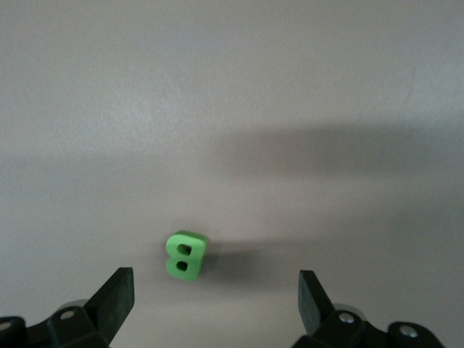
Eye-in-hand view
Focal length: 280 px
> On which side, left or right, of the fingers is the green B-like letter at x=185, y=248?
Left, that's it.
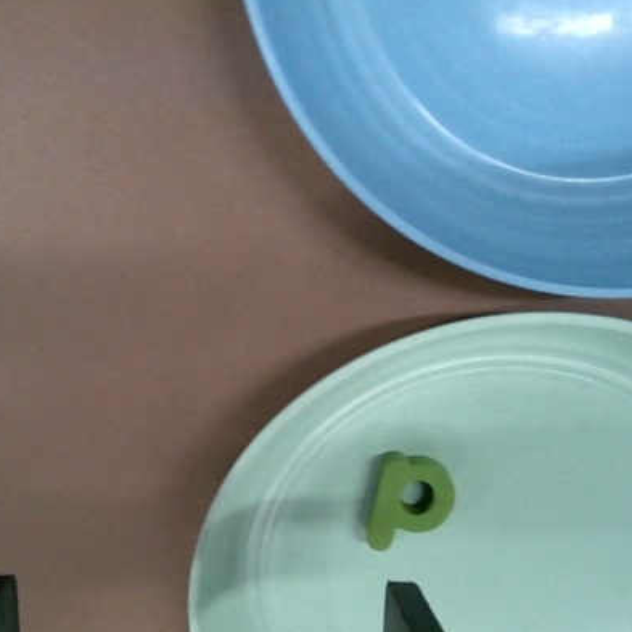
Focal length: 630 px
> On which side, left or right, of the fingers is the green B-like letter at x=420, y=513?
Right, that's it.
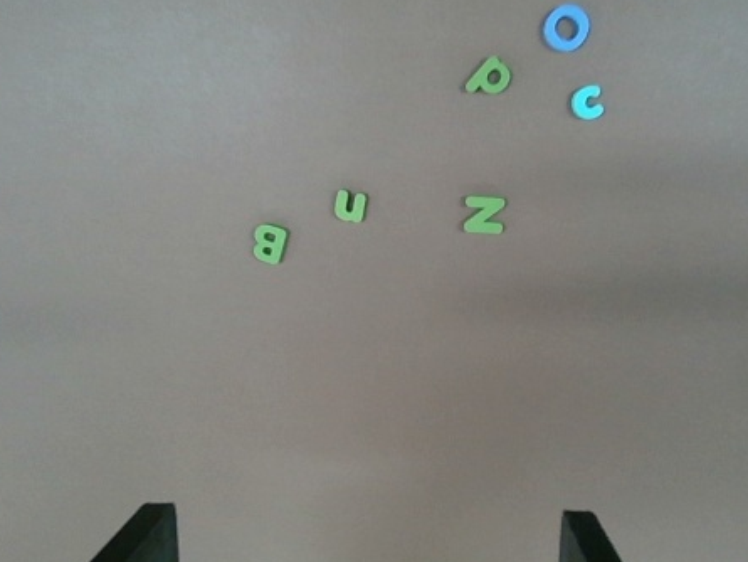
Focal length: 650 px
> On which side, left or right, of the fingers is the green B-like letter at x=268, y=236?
Left, that's it.
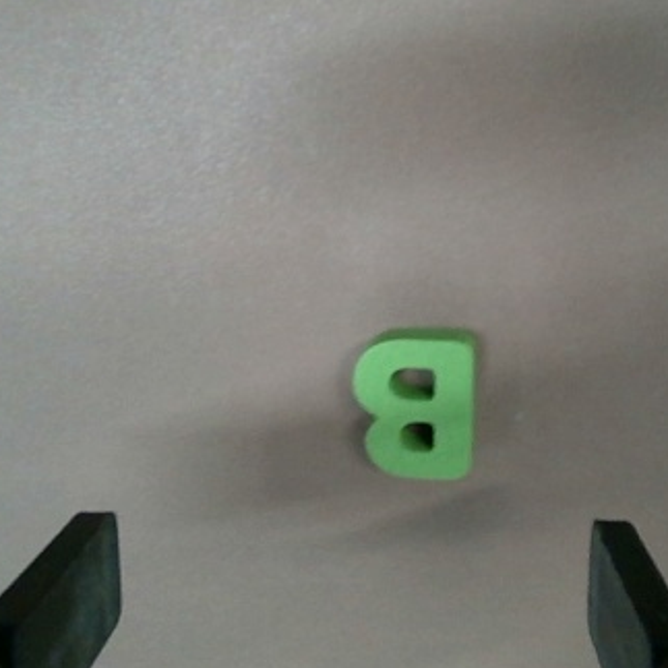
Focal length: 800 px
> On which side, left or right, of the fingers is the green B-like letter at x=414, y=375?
Right, that's it.
